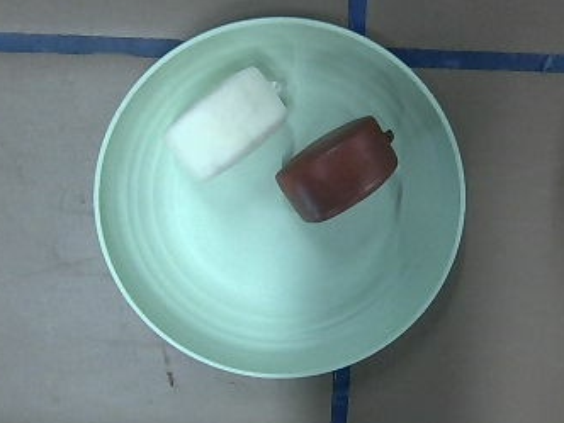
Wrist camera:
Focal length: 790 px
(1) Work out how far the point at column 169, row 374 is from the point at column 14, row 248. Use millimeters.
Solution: Approximately 116 mm.
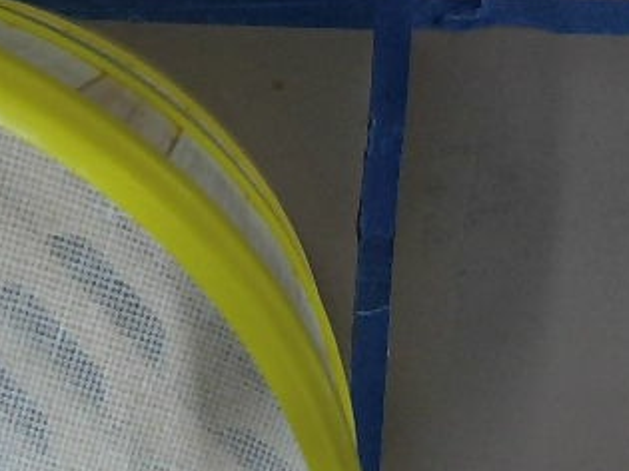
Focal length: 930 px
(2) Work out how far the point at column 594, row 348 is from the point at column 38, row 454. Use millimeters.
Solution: Approximately 165 mm.
